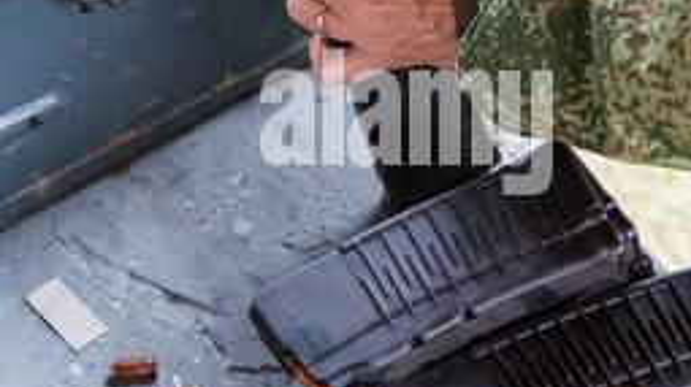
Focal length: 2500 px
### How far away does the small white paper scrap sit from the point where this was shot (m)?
About 1.23 metres

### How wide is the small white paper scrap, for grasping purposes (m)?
About 0.02 metres

